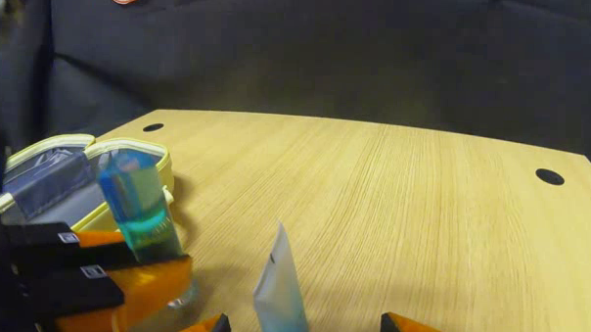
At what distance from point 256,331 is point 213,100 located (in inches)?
24.39

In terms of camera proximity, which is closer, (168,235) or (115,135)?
(168,235)

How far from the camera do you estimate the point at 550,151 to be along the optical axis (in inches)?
18.42

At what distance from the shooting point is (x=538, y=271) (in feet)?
0.784

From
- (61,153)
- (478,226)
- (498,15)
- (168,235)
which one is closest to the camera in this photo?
(168,235)

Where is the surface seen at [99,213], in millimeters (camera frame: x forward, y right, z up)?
(259, -191, -48)

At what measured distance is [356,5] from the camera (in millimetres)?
473

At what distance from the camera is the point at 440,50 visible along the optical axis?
1.538 ft

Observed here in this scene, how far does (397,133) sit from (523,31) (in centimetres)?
32.6

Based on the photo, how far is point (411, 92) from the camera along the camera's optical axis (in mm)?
543

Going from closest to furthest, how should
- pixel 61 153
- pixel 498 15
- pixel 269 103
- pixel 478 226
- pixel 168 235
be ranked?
pixel 168 235
pixel 478 226
pixel 498 15
pixel 61 153
pixel 269 103

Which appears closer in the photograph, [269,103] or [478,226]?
[478,226]

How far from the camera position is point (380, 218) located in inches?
13.91

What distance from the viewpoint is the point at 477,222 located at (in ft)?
1.067

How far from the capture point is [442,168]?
43.7 cm

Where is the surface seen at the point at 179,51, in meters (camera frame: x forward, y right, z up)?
(0.661, -0.272, 0.308)

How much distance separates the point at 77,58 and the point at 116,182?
37.25 inches

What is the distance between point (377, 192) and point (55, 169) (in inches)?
18.90

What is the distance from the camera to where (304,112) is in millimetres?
659

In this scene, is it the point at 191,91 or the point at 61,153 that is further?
the point at 191,91

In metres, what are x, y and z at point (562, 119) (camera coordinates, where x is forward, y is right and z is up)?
(0.432, 0.503, 0.112)

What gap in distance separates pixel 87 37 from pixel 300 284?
0.941 meters

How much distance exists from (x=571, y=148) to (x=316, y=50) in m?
0.564
